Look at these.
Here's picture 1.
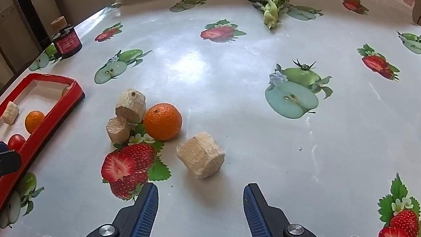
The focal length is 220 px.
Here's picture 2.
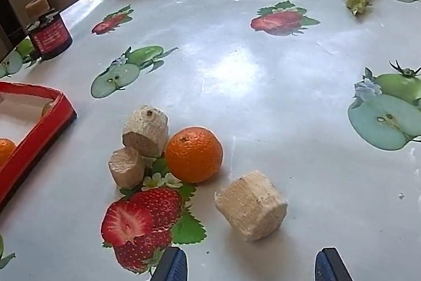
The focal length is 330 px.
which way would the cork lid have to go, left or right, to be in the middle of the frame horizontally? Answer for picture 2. Right.
